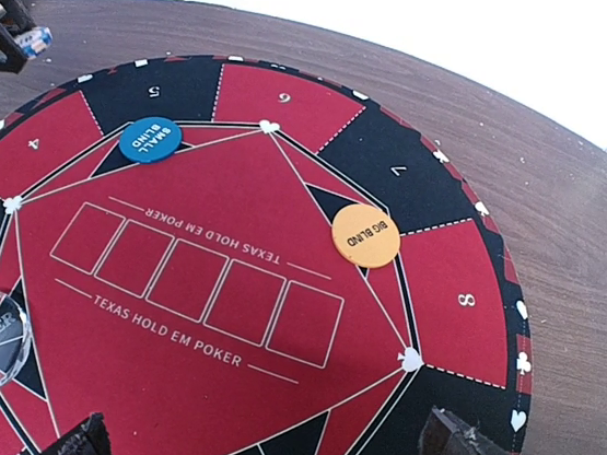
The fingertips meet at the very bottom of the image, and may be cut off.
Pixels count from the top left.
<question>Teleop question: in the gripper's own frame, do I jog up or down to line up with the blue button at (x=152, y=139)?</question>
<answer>up</answer>
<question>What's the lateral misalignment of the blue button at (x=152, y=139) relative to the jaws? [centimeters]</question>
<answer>left: 8.6 cm</answer>
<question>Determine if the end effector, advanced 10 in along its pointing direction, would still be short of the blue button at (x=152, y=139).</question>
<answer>no</answer>
